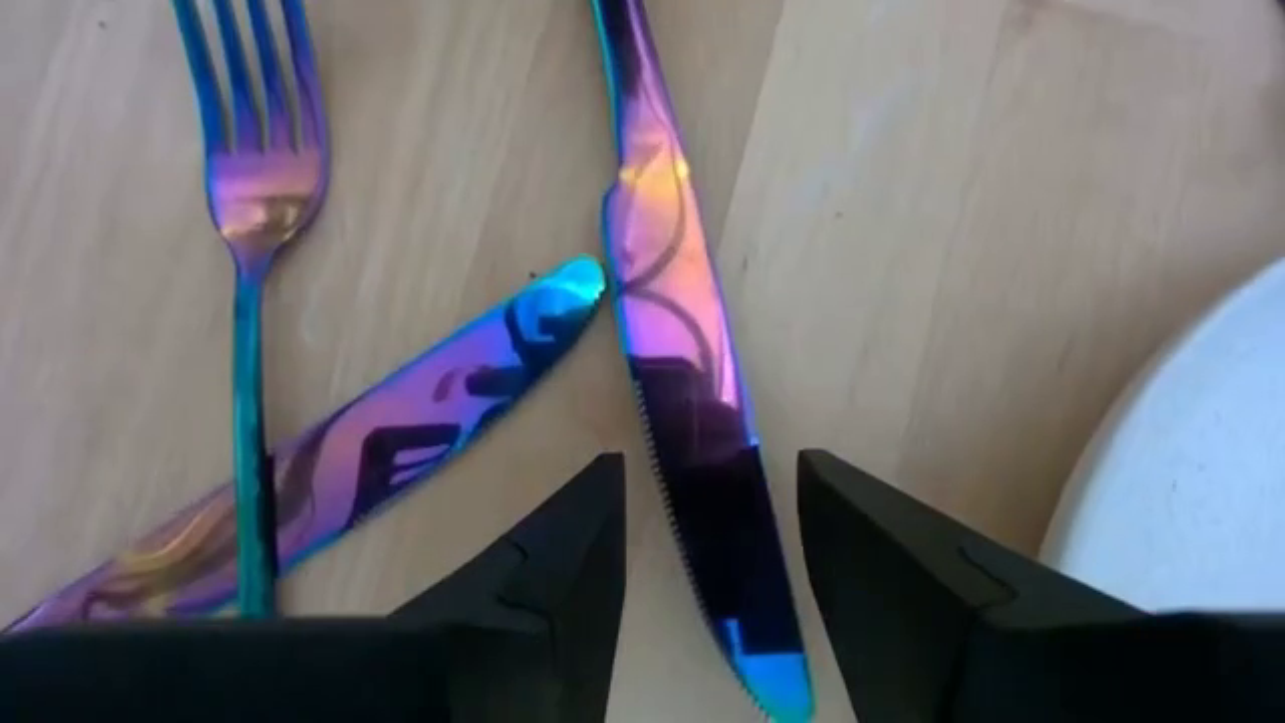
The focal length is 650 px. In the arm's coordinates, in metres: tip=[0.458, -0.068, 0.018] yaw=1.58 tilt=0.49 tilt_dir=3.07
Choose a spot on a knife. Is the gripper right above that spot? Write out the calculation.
Knife: at (683, 402)
Where the gripper would land: (701, 474)
Offset right in the image ~ -0.003 m
Offset up in the image ~ 0.013 m
Image right, in the arm's axes = (cos(yaw), sin(yaw)) = (cos(1.58), sin(1.58)) = (-0.009, 1.000)
Image up, in the arm's axes = (-sin(yaw), cos(yaw)) = (-1.000, -0.009)
Move = offset right * image right + offset up * image up = -0.003 * (-0.009, 1.000) + 0.013 * (-1.000, -0.009) = (-0.013, -0.003) m
New position = tip + move = (0.458, -0.068) + (-0.013, -0.003) = (0.445, -0.071) m
Length of the move = sqrt((-0.013)**2 + (-0.003)**2) = 0.013 m
Lined up (within 0.02 m)? 0.013 < 0.02, so yes
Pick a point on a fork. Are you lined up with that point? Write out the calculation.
Fork: at (253, 221)
Where the gripper would land: (701, 474)
Offset right in the image ~ -0.088 m
Offset up in the image ~ 0.049 m
Image right, in the arm's axes = (cos(yaw), sin(yaw)) = (cos(1.58), sin(1.58)) = (-0.009, 1.000)
Image up, in the arm's axes = (-sin(yaw), cos(yaw)) = (-1.000, -0.009)
Move = offset right * image right + offset up * image up = -0.088 * (-0.009, 1.000) + 0.049 * (-1.000, -0.009) = (-0.048, -0.088) m
New position = tip + move = (0.458, -0.068) + (-0.048, -0.088) = (0.410, -0.156) m
Length of the move = sqrt((-0.048)**2 + (-0.088)**2) = 0.100 m
Lined up (within 0.02 m)? 0.100 >= 0.02, so no
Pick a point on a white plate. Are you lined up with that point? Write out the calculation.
White plate: at (1185, 462)
Where the gripper would land: (701, 474)
Offset right in the image ~ 0.096 m
Offset up in the image ~ 0.001 m
Image right, in the arm's axes = (cos(yaw), sin(yaw)) = (cos(1.58), sin(1.58)) = (-0.009, 1.000)
Image up, in the arm's axes = (-sin(yaw), cos(yaw)) = (-1.000, -0.009)
Move = offset right * image right + offset up * image up = 0.096 * (-0.009, 1.000) + 0.001 * (-1.000, -0.009) = (-0.002, 0.096) m
New position = tip + move = (0.458, -0.068) + (-0.002, 0.096) = (0.456, 0.028) m
Length of the move = sqrt((-0.002)**2 + 0.096**2) = 0.096 m
Lined up (within 0.02 m)? 0.096 >= 0.02, so no
